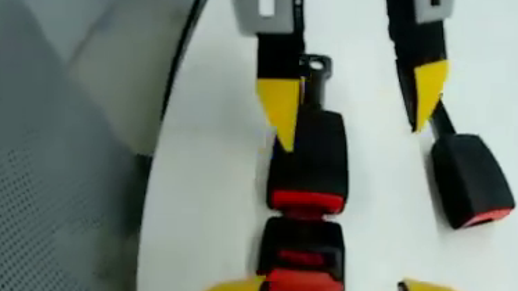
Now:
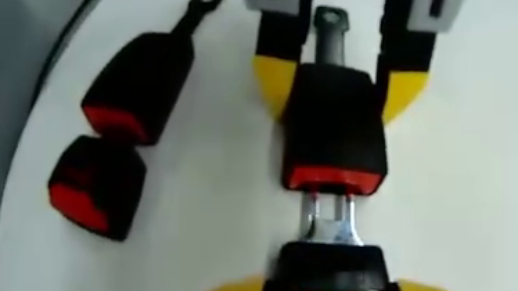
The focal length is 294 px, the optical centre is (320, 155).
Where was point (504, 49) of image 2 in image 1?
out of view
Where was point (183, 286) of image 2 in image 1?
out of view
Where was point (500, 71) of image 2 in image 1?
out of view
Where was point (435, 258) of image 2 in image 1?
out of view
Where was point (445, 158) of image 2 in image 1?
out of view
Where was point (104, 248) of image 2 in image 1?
out of view
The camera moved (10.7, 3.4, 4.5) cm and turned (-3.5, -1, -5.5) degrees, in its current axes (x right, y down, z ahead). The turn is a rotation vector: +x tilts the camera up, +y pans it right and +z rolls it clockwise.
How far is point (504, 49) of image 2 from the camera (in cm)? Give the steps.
Same point in image 1: out of view, so can't triangulate
Depth by eye ≈ 25.9 cm
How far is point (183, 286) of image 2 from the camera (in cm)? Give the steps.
Same point in image 1: out of view, so can't triangulate
Depth by eye ≈ 12.2 cm
